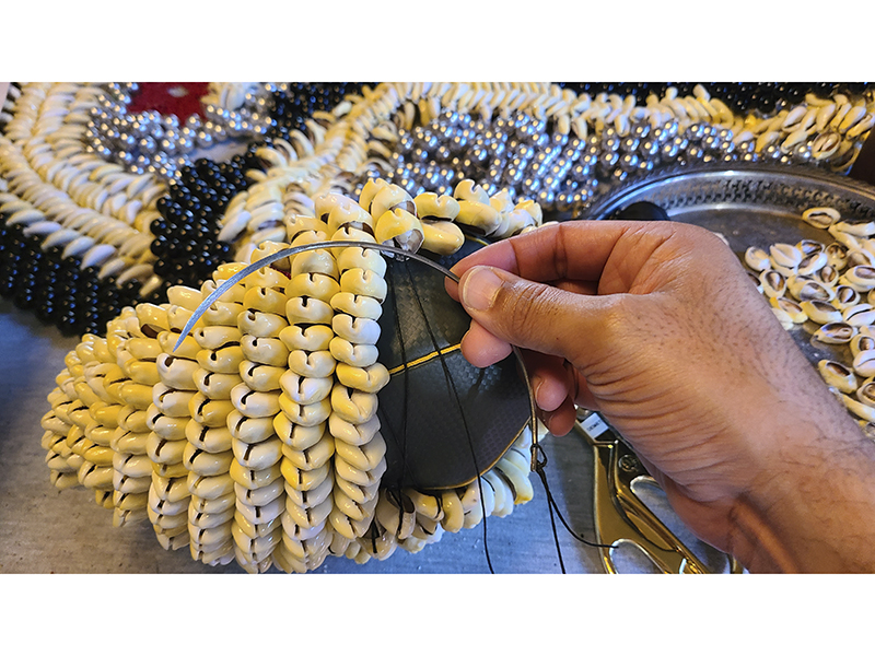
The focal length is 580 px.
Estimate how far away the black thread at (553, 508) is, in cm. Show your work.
Endpoints: (536, 441), (591, 546)
True size ≈ 5.1 cm
Apparent size = √((591 - 536)² + (546 - 441)²) = 119 px
Depth = focal length × true size / apparent size = 580 × 5.1 / 119 = 24.9 cm
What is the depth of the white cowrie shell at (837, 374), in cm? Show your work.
Endpoints: (817, 364), (857, 387)
True size ≈ 2.9 cm
Apparent size = √((857 - 817)² + (387 - 364)²) = 46 px
Depth = focal length × true size / apparent size = 580 × 2.9 / 46 = 36.6 cm
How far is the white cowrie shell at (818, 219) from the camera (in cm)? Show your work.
Endpoints: (801, 217), (840, 217)
True size ≈ 3.0 cm
Apparent size = 840 - 801 = 39 px
Depth = focal length × true size / apparent size = 580 × 3.0 / 39 = 44.6 cm
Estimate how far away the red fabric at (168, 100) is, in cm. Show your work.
Endpoints: (127, 108), (202, 108)
True size ≈ 6.6 cm
Apparent size = 202 - 127 = 75 px
Depth = focal length × true size / apparent size = 580 × 6.6 / 75 = 51.0 cm
